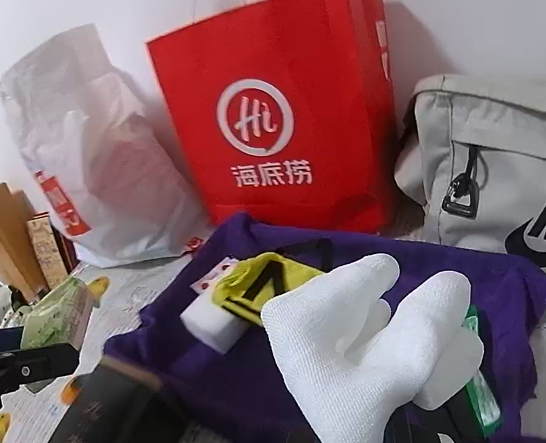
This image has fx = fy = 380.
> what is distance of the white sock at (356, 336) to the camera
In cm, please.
10.1 centimetres
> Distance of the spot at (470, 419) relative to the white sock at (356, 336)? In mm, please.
161 millimetres
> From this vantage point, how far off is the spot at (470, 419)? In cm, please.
19.1 centimetres
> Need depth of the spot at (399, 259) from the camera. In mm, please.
344 millimetres
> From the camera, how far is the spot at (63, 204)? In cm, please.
44.6 centimetres
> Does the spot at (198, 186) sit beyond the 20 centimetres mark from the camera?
yes
